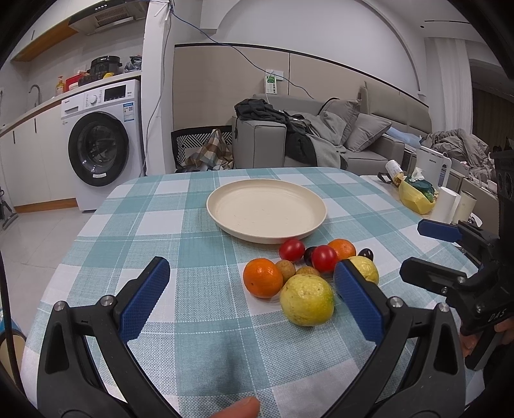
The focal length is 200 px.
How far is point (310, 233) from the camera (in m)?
0.265
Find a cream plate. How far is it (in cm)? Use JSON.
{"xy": [263, 211], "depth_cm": 34.4}
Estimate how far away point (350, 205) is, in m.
0.378
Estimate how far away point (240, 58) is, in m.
1.368
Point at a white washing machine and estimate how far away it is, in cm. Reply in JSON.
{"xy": [100, 119], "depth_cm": 84.0}
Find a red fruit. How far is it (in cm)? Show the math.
Position in the image: (291, 250)
Edge pixels: (280, 246), (304, 253)
Size in pixels = √((304 − 280)² + (253 − 246)²) = 25 px
Physical size ≈ 3.0 cm
Distance = focal length × physical size ÷ size in pixels = 200 × 3.0 ÷ 25 = 24.0 cm
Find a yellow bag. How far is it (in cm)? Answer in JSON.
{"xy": [411, 198], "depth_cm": 52.5}
